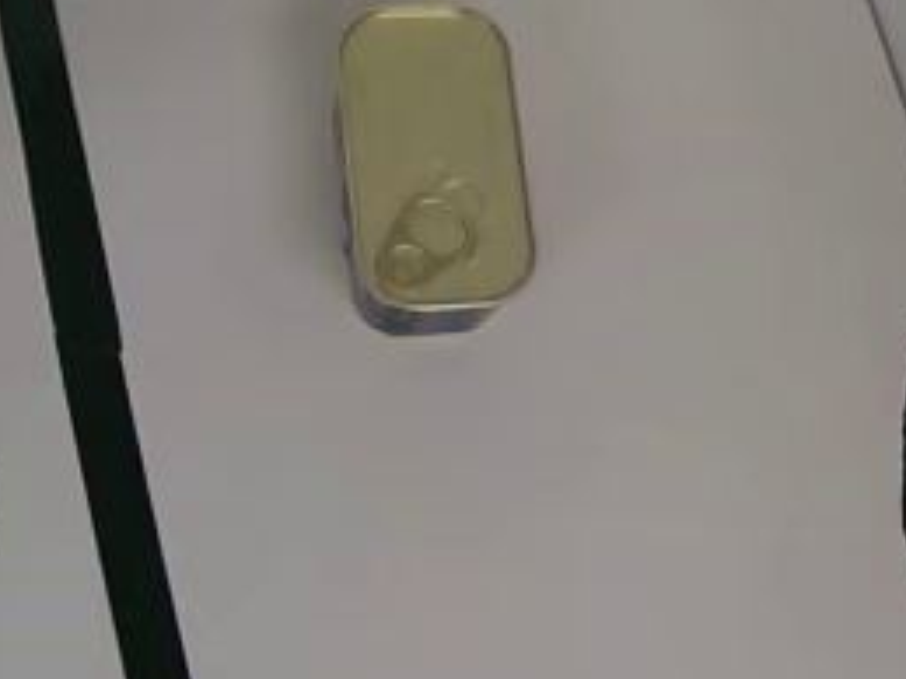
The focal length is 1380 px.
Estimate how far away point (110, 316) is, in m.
0.441
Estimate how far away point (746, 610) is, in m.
0.459
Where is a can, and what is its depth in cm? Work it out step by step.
Location: (421, 99)
Endpoints: (417, 8), (448, 329)
Span in pixels = √((448 - 417)² + (329 - 8)²) = 322 px
Real span ≈ 10.3 cm
Depth = focal length · real span / span in pixels = 1380 · 10.3 / 322 = 44.1 cm
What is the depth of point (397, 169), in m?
0.429
